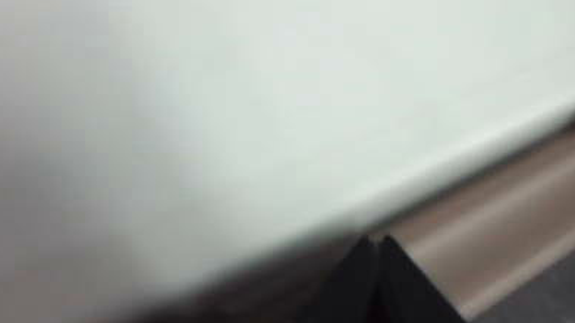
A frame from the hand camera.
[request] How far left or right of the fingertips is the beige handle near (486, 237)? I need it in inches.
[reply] Laterally, the beige handle near (486, 237) lies away from the gripper tips by 0.9 inches to the right.
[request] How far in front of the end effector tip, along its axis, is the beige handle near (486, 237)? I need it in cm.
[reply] The beige handle near (486, 237) lies ahead of the gripper tips, along the gripper axis, by 1.7 centimeters.
